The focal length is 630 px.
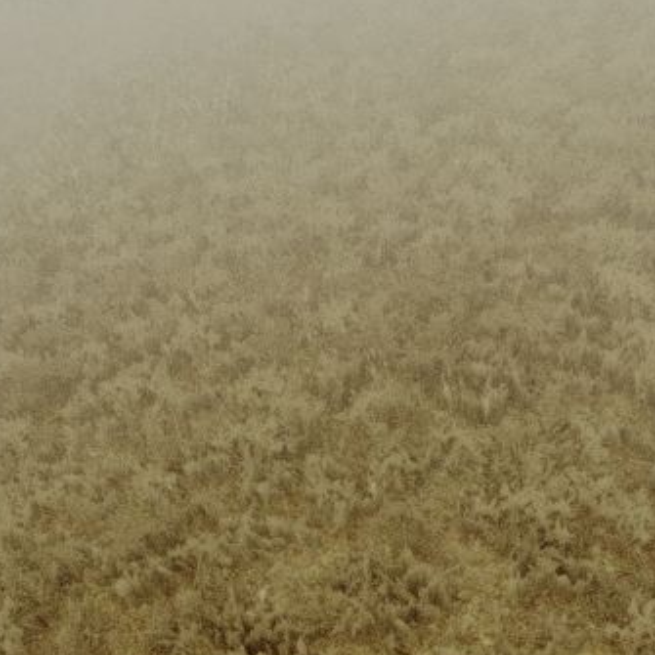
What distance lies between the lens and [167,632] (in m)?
4.15

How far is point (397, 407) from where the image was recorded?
5.64 m

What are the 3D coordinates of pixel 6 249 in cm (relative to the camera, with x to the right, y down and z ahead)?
(-528, -127, 988)

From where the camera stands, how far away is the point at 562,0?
14.0m

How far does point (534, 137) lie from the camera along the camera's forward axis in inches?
367

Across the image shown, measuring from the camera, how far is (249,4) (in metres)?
18.1

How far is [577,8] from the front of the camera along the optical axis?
13626 millimetres

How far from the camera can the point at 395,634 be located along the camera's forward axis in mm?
4377

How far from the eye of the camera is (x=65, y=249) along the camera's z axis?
363 inches

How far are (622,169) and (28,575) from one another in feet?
25.9

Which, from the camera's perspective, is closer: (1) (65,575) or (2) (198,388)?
(1) (65,575)

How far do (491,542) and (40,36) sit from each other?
22.1 meters

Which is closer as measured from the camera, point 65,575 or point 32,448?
point 65,575

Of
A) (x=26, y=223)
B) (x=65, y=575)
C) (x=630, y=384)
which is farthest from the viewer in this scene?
(x=26, y=223)

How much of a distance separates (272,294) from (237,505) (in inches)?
111

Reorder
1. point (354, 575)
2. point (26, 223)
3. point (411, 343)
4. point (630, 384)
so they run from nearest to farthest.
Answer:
point (354, 575) < point (630, 384) < point (411, 343) < point (26, 223)

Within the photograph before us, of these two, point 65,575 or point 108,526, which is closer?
point 65,575

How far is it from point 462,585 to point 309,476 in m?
1.45

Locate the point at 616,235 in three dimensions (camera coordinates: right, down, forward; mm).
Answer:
(2893, -854, 7268)

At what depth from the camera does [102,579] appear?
486cm

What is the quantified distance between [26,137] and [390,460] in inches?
478

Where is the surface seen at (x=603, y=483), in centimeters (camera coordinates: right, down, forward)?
(181, 109, 445)

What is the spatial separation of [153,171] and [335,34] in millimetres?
5880
